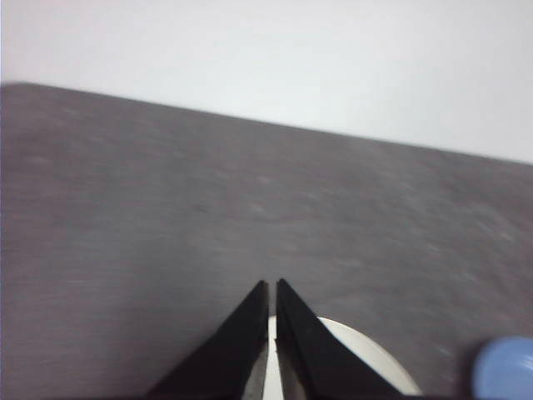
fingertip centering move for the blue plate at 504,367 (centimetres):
24.4 to the right; 23.5 down
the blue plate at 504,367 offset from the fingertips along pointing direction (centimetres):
20.9
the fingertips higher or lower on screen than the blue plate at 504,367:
higher
